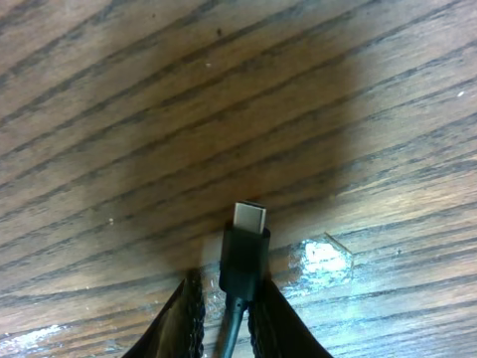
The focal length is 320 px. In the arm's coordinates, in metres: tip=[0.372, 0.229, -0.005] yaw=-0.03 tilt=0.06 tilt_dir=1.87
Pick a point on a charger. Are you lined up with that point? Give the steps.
Charger: pixel (245, 239)
Where the gripper would land: (235, 296)
Offset right in the picture ≈ 0.002 m
Offset up in the picture ≈ 0.022 m
Picture right, in the arm's axes = (cos(yaw), sin(yaw)) = (cos(-0.03), sin(-0.03)) = (1.000, -0.030)
Picture up, in the arm's axes = (-sin(yaw), cos(yaw)) = (0.030, 1.000)
Move = offset right × picture right + offset up × picture up = 0.002 × (1.000, -0.030) + 0.022 × (0.030, 1.000) = (0.003, 0.022) m
Goal = tip + move = (0.372, 0.229) + (0.003, 0.022) = (0.375, 0.251) m
Length of the move = √(0.003² + 0.022²) = 0.022 m
Lined up (within 0.02 m)? 0.022 ≥ 0.02, so no
